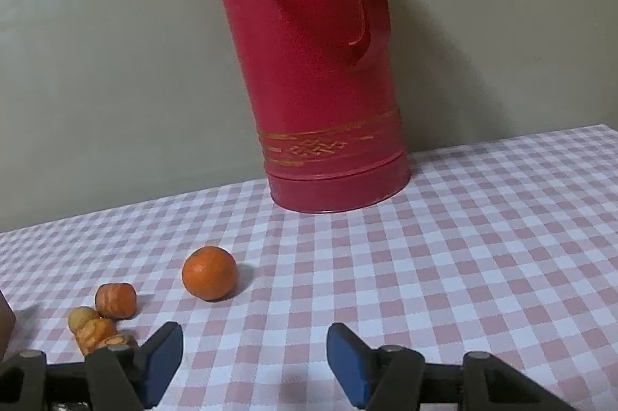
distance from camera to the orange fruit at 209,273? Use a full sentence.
In camera coordinates, the orange fruit at 209,273 has a depth of 0.285 meters.
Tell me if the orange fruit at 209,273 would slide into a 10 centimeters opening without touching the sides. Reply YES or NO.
YES
